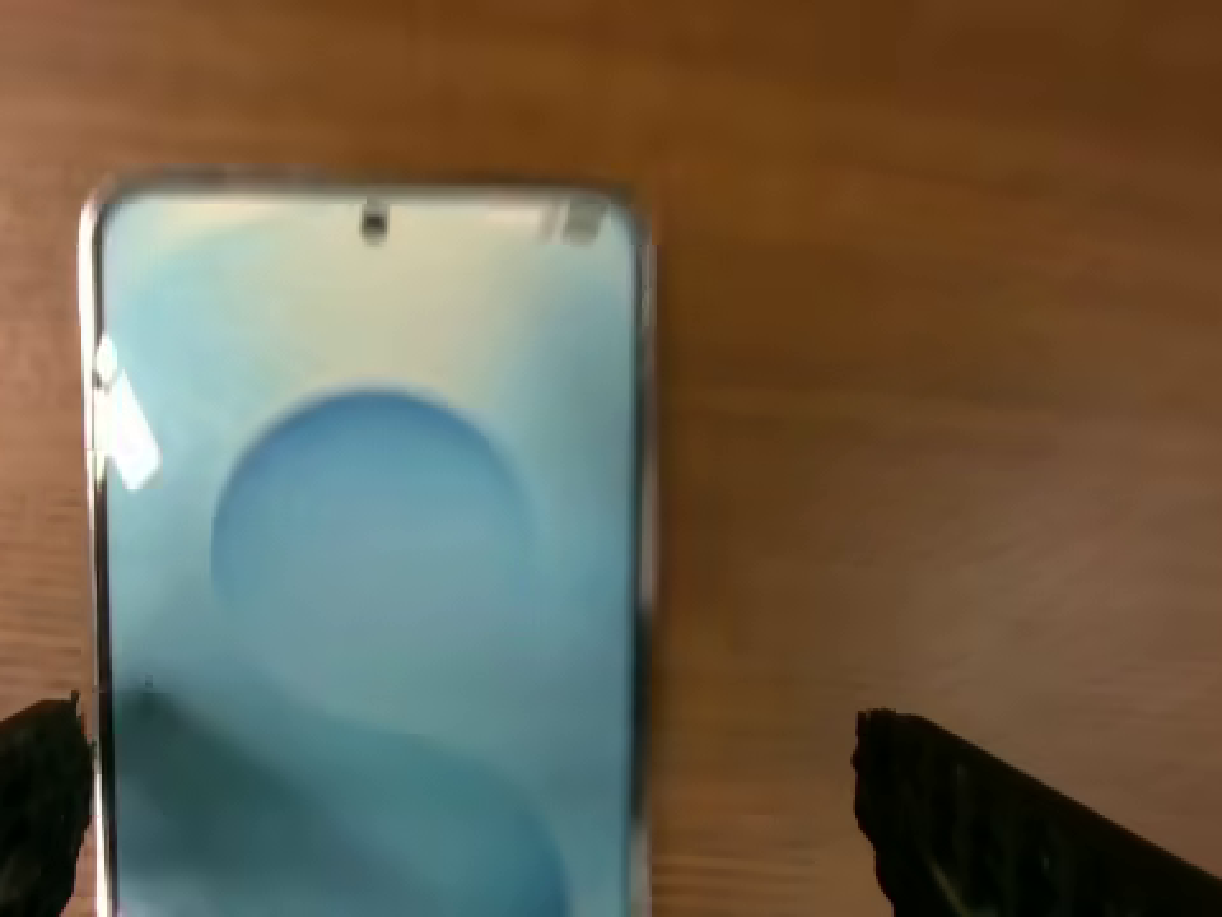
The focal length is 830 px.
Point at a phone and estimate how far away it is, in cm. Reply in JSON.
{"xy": [367, 345], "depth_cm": 10.4}
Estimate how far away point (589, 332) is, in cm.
10.9
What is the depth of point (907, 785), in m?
0.090
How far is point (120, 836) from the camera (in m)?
0.106
